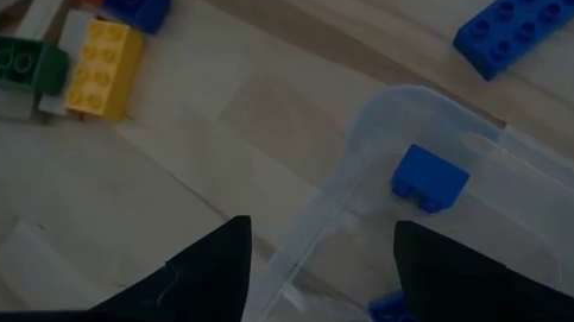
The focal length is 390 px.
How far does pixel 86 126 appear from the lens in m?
0.28

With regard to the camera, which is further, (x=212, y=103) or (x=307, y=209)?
(x=212, y=103)

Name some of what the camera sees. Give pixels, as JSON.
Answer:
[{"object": "clear bin", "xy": [502, 222]}]

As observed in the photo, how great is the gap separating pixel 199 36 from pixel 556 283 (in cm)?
26.5

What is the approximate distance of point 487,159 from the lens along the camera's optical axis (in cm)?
21.9

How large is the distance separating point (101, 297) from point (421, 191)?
8.45 inches

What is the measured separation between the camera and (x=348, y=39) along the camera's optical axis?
24.7cm

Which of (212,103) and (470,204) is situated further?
(212,103)

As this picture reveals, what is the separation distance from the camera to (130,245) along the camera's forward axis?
0.26 metres

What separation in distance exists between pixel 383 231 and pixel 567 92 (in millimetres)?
131

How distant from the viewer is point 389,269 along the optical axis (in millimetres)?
221

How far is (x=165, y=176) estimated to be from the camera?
0.26m

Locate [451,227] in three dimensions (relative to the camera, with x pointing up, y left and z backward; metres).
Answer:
(-0.038, -0.093, -0.218)

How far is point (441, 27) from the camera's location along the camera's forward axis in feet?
0.78

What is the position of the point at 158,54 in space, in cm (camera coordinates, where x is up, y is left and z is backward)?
(7.6, 9.1, -27.5)

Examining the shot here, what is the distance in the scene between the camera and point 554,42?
8.74 inches

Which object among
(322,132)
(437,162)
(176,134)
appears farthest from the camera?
(176,134)

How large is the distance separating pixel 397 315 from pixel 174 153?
170 mm
